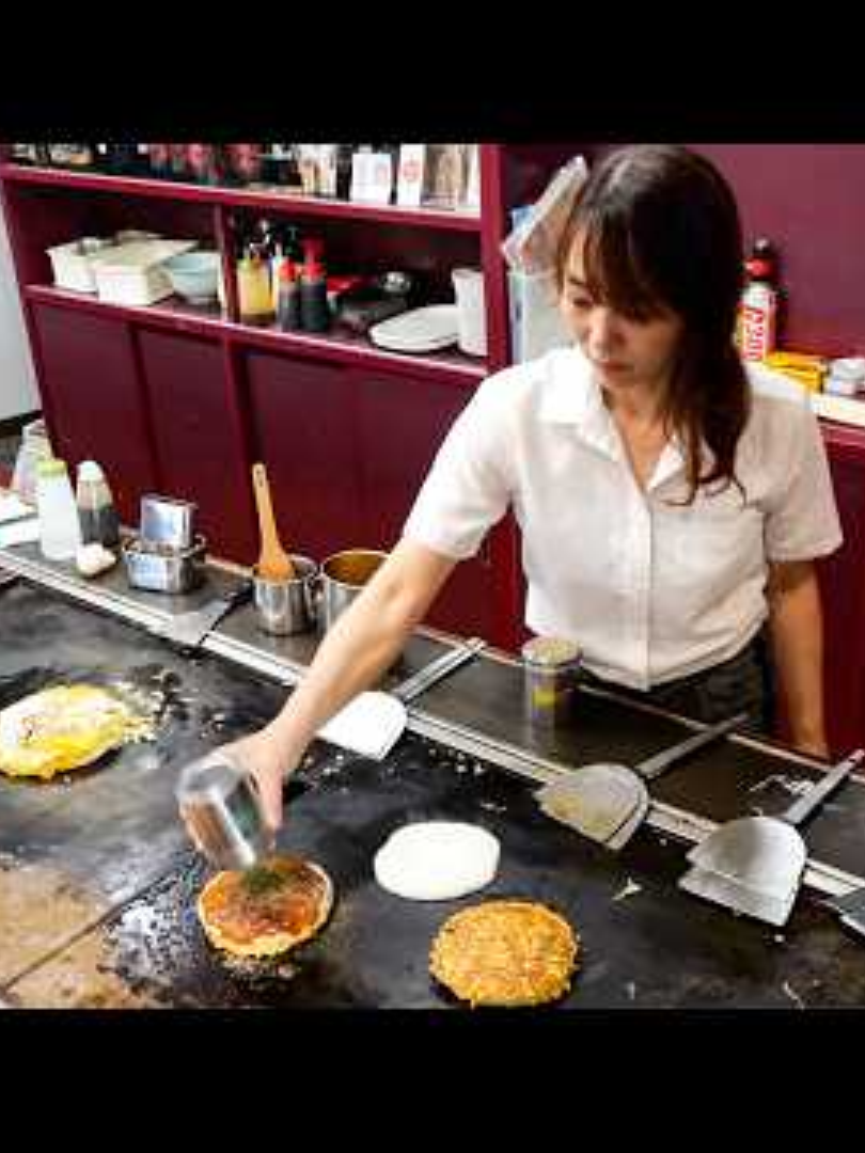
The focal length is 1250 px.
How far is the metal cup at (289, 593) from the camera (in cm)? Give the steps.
Endpoints: (291, 556), (291, 637)
Physical size ≈ 14.6 cm
Size in pixels = 637 − 556 = 81 px
Depth = focal length × physical size ÷ size in pixels = 1250 × 14.6 ÷ 81 = 225.3 cm
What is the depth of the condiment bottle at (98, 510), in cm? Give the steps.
Endpoints: (92, 460), (105, 547)
Physical size ≈ 18.3 cm
Size in pixels = √((105 − 92)² + (547 − 460)²) = 88 px
Depth = focal length × physical size ÷ size in pixels = 1250 × 18.3 ÷ 88 = 259.9 cm
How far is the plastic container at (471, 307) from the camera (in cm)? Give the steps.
Endpoints: (467, 267), (475, 357)
Physical size ≈ 27.5 cm
Size in pixels = √((475 − 467)² + (357 − 267)²) = 90 px
Depth = focal length × physical size ÷ size in pixels = 1250 × 27.5 ÷ 90 = 381.9 cm
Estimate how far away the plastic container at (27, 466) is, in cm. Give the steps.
Endpoints: (43, 419), (22, 500)
Physical size ≈ 28.3 cm
Size in pixels = √((43 − 22)² + (500 − 419)²) = 84 px
Depth = focal length × physical size ÷ size in pixels = 1250 × 28.3 ÷ 84 = 421.1 cm
